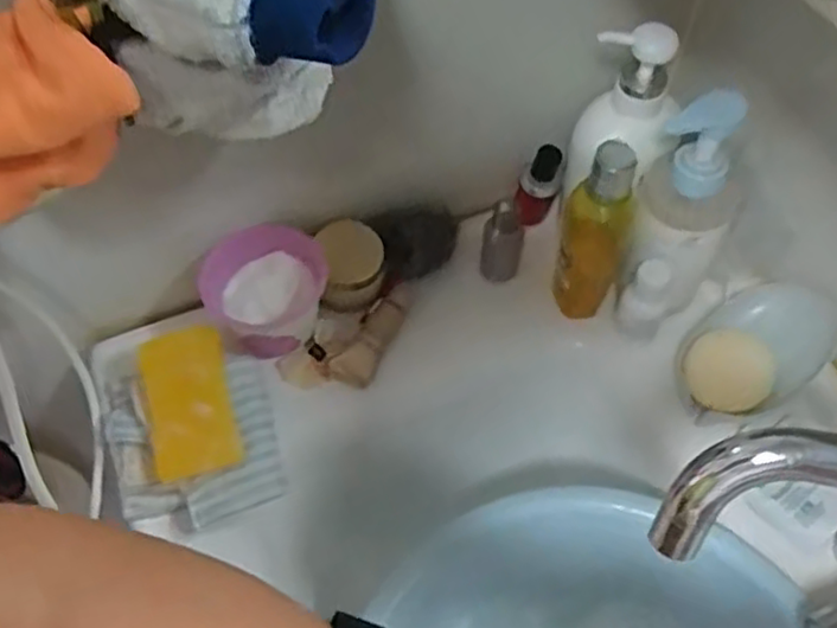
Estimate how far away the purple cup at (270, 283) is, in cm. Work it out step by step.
Edges: (262, 224), (262, 359)
Actual size ≈ 10.2 cm
Apparent size = 359 - 224 = 135 px
Focal length ≈ 780 px
Distance from the camera = focal length × actual size / apparent size = 780 × 10.2 / 135 = 58.9 cm
